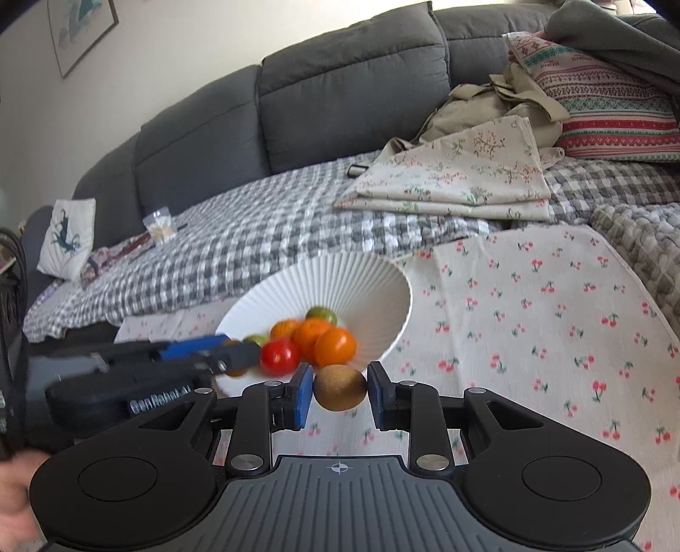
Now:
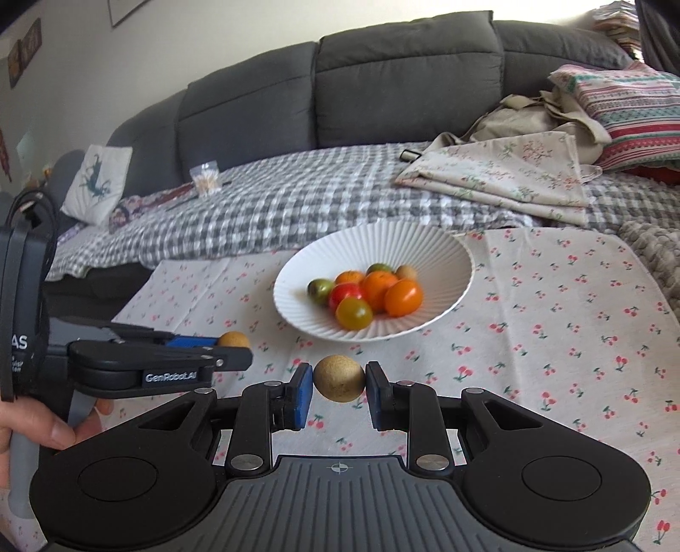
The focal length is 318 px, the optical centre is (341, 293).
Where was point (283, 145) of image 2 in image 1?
[236, 177]
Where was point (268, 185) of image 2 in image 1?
[215, 227]
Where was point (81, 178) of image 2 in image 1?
[52, 235]
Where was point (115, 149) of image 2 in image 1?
[80, 202]
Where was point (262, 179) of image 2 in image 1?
[213, 219]
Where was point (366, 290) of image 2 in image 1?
[297, 343]
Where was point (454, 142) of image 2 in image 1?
[403, 148]
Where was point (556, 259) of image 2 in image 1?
[518, 267]
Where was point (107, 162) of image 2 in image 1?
[73, 216]
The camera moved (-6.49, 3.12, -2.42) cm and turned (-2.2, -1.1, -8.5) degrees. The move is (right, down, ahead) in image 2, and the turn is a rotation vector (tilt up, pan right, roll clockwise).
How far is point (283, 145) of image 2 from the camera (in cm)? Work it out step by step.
Same point in image 1: (236, 177)
Lens distortion: too large to triangulate
Depth ≈ 91.9 cm
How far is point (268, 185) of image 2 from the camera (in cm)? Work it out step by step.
Same point in image 1: (215, 227)
Lens distortion: too large to triangulate
Depth ≈ 60.0 cm
